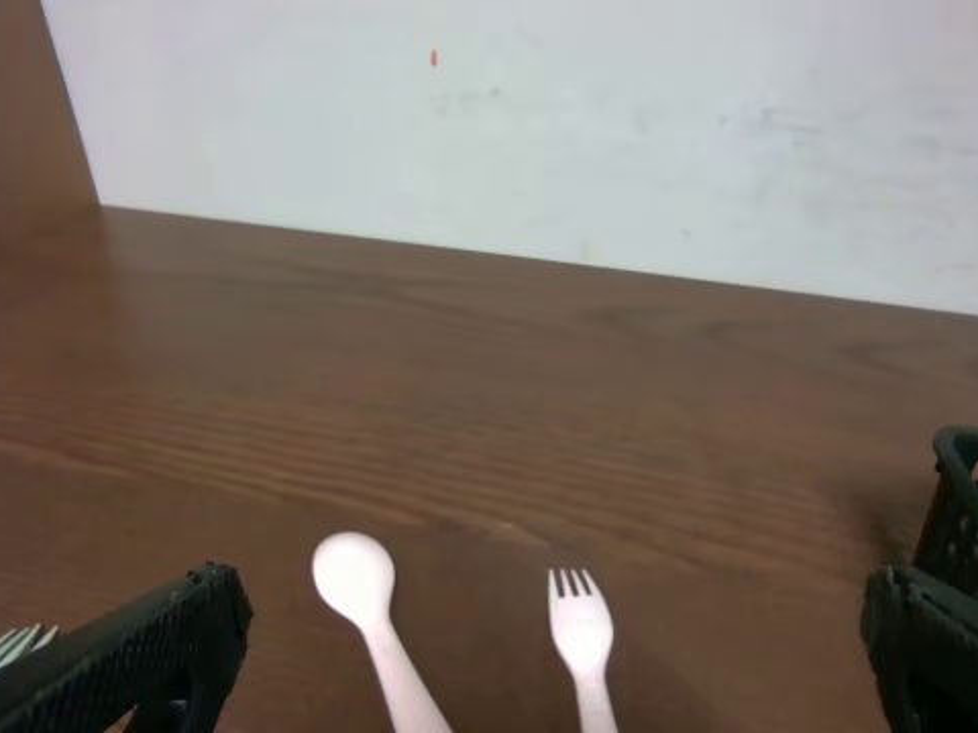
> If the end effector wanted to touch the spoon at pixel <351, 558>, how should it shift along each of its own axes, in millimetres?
89 mm left / 136 mm down / 158 mm forward
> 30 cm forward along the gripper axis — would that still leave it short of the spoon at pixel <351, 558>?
nope
